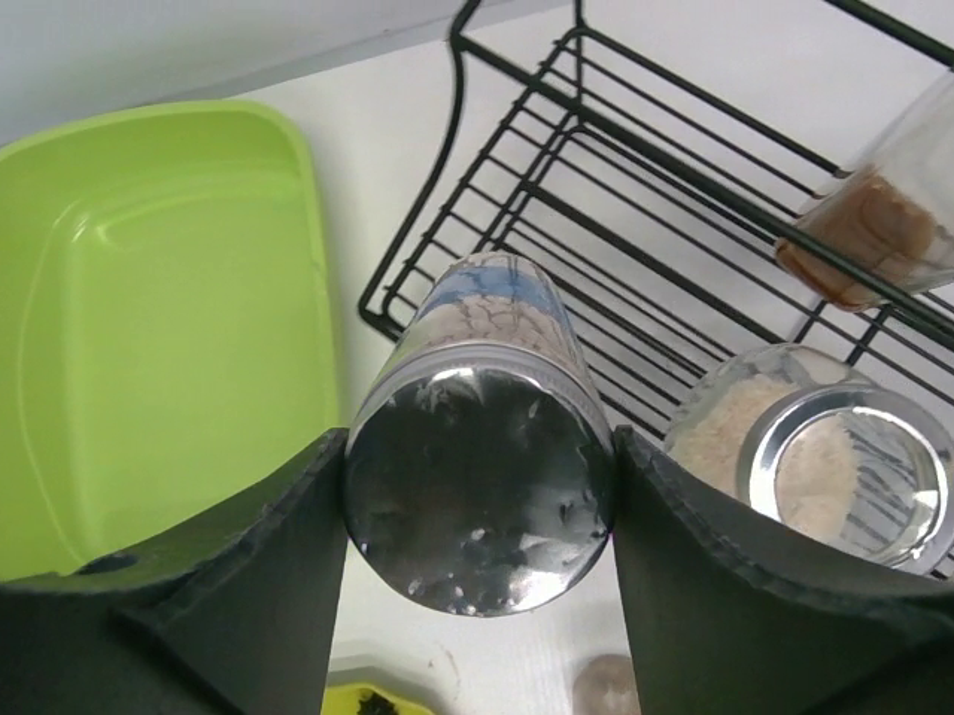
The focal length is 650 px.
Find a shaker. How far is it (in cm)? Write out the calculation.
Location: (480, 455)
Opposite edges: (351, 434), (610, 434)
Apparent span = 610 - 351 = 259 px
Actual span: about 5.0 cm
Depth = focal length * actual span / apparent span = 650 * 5.0 / 259 = 12.5 cm
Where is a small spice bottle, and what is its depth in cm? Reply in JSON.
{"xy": [805, 440], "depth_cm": 21.5}
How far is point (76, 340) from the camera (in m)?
0.53
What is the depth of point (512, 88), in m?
0.49
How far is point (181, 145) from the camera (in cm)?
48.3
